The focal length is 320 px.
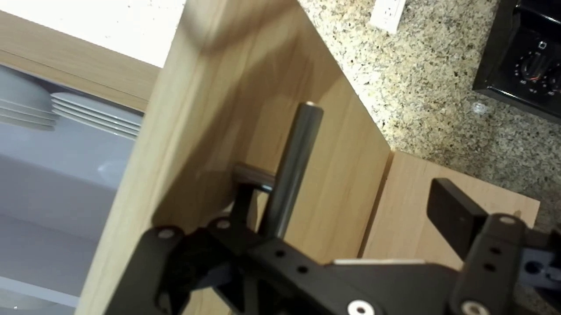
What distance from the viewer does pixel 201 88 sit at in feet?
0.384

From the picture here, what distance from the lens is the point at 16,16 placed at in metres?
0.428

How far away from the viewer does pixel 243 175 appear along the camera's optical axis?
147 millimetres

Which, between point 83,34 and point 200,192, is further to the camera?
point 83,34

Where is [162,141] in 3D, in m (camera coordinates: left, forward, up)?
(0.042, 0.113, 0.006)

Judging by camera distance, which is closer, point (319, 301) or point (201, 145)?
point (319, 301)

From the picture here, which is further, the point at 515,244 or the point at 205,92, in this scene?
the point at 205,92

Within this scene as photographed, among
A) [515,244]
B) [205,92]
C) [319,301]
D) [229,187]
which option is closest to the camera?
[319,301]

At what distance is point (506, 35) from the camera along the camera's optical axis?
28.48 inches

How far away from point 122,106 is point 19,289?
31.7cm

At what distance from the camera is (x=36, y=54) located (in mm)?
431

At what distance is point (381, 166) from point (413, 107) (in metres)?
0.434

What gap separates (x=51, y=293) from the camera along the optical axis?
0.487m

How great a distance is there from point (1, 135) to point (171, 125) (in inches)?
31.62

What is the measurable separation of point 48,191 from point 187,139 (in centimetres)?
75.5

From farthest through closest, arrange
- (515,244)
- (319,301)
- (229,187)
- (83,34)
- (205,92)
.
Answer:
1. (83,34)
2. (229,187)
3. (205,92)
4. (515,244)
5. (319,301)

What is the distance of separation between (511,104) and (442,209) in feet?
2.541

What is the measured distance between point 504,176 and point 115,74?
2.911 ft

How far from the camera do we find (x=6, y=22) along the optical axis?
1.400 ft

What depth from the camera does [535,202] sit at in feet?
1.600

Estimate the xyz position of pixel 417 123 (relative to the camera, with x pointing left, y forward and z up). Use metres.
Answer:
(-0.329, 0.787, 0.084)

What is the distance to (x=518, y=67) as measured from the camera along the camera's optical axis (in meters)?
0.715

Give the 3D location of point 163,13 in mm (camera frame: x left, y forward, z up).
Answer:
(273, 734, 330)
